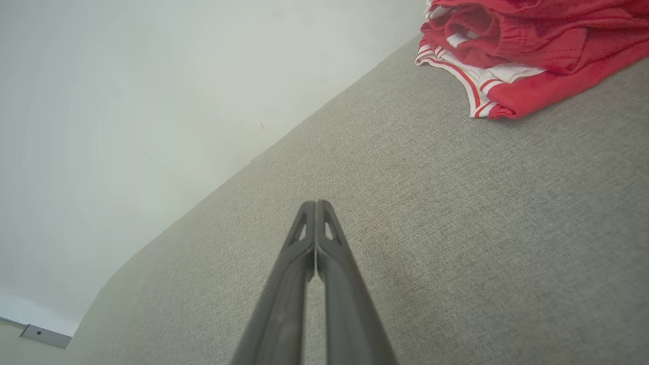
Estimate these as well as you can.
**Which has more distance from the camera: pixel (x=187, y=19) or pixel (x=460, y=173)? Reply in plain English.**
It's pixel (x=187, y=19).

**Can you measure pixel (x=118, y=66) to pixel (x=463, y=70)? Reply in plain English.**
64.8 centimetres or so.

**Check whether pixel (x=118, y=66) lies at a greater depth than pixel (x=595, y=144).**
Yes

**I want to know how far pixel (x=354, y=113) is from the camera. Reply in plain English.**
I'd say 32.7 centimetres.

